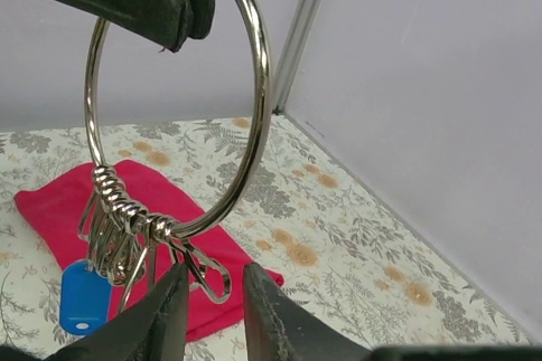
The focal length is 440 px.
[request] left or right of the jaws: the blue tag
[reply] left
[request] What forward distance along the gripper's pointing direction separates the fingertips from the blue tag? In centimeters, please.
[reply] about 1.7 cm
